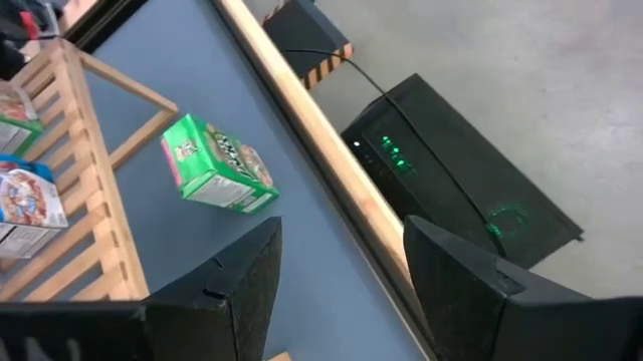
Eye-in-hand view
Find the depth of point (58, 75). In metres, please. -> 0.330 m.
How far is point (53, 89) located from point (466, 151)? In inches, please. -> 26.3 in.
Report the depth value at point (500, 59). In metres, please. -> 1.182 m.
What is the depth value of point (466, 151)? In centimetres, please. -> 67.1 cm.
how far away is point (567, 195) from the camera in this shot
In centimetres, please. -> 100.0 cm.
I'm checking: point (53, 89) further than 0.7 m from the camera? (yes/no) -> No.
